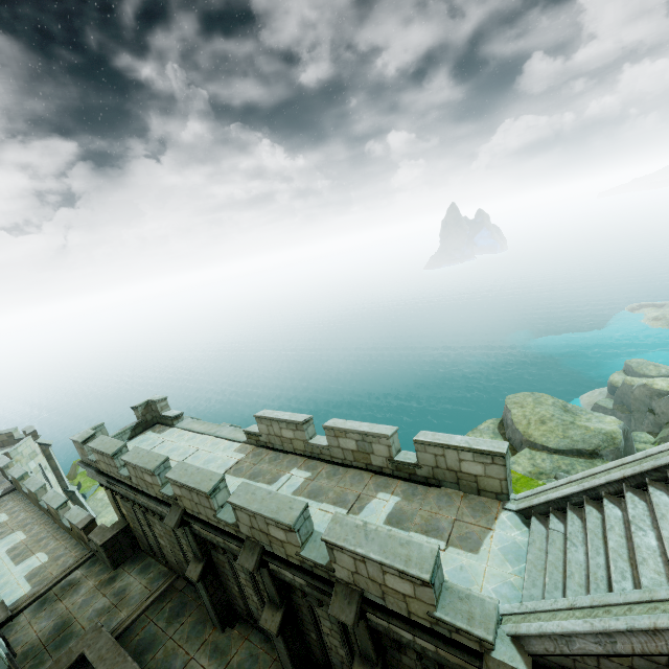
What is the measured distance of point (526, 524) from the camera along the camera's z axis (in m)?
7.46

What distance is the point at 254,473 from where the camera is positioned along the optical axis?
11.5 metres

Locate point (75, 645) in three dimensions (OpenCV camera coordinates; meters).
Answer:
(-8.74, 10.50, 11.30)

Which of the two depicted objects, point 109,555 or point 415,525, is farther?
point 109,555

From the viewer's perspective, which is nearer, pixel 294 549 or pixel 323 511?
pixel 294 549

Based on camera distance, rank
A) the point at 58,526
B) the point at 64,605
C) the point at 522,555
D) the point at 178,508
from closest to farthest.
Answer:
1. the point at 522,555
2. the point at 178,508
3. the point at 64,605
4. the point at 58,526

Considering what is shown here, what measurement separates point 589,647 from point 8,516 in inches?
1181

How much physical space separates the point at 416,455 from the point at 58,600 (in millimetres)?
16498

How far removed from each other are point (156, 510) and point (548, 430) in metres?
16.9

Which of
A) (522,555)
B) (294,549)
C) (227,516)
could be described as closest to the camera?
(522,555)

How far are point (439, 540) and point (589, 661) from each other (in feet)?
10.2

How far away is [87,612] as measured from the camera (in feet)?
43.0

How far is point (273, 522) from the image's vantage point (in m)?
7.63

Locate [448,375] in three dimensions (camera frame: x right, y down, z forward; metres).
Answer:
(25.90, 9.34, 75.69)

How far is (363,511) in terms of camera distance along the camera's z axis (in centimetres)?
884

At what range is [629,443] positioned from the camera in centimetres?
1577

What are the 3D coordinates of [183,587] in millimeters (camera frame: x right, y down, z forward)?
(-5973, 10023, 13227)

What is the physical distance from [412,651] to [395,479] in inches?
144

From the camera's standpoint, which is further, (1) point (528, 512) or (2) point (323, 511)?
(2) point (323, 511)

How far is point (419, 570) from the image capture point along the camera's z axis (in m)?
5.65

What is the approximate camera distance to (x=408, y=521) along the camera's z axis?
27.0ft

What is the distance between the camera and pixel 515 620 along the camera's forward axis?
5.60 meters

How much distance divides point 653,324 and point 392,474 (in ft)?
257
